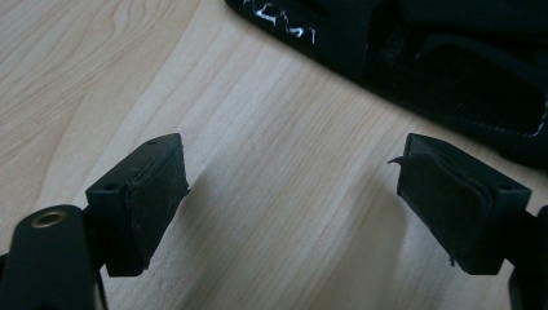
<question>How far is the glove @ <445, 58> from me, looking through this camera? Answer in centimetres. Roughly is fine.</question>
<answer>Roughly 11cm.</answer>
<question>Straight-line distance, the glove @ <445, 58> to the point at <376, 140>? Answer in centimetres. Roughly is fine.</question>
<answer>It comes to 4cm.</answer>
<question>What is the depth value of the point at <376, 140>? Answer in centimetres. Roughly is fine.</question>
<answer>About 11cm from the camera.</answer>
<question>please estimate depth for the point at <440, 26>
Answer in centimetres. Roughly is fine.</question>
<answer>12cm.</answer>
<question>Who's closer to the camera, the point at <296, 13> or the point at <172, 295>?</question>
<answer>That's the point at <172, 295>.</answer>
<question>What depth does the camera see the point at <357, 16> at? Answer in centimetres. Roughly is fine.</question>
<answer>That's 12cm.</answer>
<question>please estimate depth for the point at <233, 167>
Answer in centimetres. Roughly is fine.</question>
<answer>It's about 11cm away.</answer>
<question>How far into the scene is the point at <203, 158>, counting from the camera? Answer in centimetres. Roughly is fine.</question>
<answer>I'd estimate 11cm.</answer>
